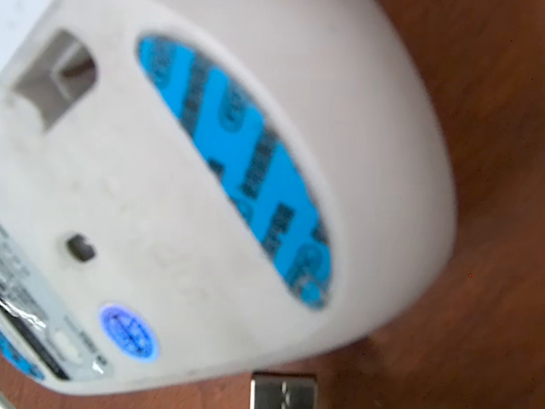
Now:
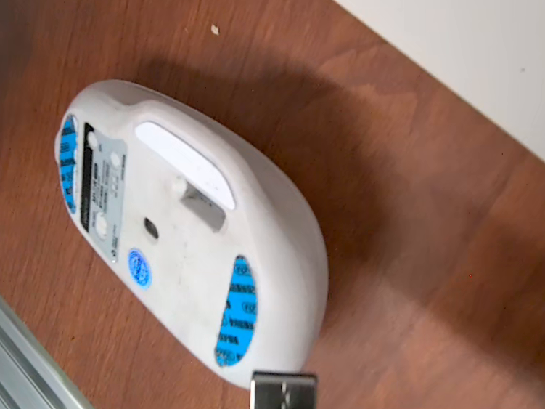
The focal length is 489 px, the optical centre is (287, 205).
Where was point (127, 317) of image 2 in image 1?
hidden
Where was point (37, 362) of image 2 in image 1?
out of view
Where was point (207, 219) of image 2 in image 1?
moved
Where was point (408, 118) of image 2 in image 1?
out of view
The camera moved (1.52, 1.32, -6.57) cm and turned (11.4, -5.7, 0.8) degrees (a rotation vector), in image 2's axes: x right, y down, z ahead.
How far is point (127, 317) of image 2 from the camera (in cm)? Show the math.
Same point in image 1: hidden, so can't triangulate
Estimated depth ≈ 20.1 cm
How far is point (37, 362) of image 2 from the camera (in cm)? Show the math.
Same point in image 1: out of view, so can't triangulate
Estimated depth ≈ 24.0 cm
